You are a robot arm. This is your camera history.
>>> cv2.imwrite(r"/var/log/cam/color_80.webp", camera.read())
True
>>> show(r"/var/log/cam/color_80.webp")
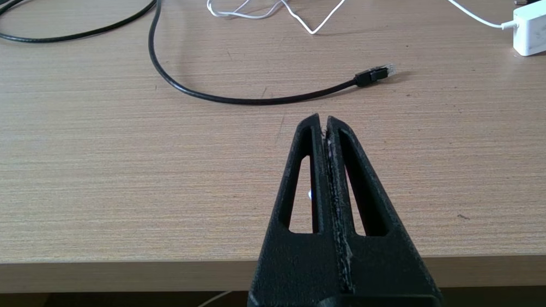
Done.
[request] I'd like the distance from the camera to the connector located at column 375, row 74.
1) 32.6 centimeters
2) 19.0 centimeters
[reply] 1
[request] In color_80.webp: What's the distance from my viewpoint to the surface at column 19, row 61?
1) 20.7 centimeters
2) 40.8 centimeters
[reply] 2
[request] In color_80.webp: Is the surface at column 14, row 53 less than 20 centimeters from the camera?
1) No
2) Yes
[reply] 1
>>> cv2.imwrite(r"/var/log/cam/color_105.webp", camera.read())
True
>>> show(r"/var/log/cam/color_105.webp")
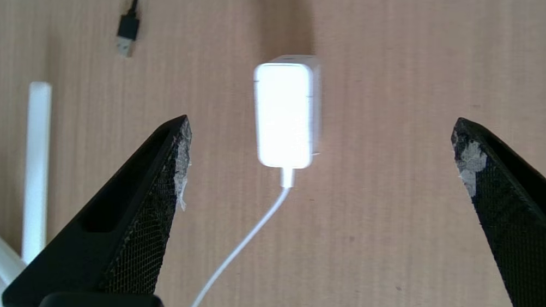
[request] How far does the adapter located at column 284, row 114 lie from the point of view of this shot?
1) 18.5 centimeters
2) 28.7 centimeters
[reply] 1
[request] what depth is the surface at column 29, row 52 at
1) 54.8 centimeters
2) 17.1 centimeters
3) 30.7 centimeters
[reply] 3
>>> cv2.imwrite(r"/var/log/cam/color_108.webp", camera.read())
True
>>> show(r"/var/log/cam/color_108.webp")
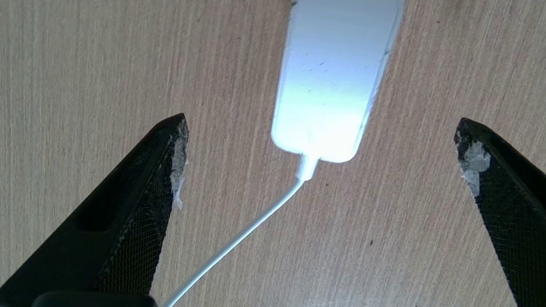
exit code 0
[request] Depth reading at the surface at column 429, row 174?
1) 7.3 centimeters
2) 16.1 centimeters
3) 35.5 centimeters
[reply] 2
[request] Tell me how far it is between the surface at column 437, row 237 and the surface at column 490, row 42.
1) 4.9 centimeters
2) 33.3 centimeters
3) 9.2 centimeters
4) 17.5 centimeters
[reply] 3
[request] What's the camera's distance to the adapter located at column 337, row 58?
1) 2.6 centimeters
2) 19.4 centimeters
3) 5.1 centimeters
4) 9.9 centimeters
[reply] 4
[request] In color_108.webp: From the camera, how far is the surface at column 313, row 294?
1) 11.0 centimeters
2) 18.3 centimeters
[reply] 2
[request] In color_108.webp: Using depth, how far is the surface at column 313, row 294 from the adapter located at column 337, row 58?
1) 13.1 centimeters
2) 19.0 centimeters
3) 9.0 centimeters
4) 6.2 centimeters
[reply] 1
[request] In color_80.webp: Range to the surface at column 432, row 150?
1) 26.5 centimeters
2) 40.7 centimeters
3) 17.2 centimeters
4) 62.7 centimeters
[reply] 1
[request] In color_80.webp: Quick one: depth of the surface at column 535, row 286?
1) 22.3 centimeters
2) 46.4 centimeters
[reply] 1
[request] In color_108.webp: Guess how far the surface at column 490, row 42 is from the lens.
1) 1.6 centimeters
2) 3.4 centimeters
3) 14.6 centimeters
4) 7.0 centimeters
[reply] 3
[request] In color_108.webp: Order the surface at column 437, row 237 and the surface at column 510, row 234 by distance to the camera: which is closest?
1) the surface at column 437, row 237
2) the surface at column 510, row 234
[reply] 2
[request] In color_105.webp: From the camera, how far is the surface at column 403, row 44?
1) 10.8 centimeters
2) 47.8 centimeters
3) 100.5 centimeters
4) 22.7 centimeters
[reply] 4
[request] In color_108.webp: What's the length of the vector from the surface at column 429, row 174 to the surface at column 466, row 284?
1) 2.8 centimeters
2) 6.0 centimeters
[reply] 2
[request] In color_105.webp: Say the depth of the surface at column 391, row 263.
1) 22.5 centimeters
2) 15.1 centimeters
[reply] 1
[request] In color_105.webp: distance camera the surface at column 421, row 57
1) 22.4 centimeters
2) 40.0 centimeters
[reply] 1
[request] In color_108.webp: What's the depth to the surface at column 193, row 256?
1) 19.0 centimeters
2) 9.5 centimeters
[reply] 1
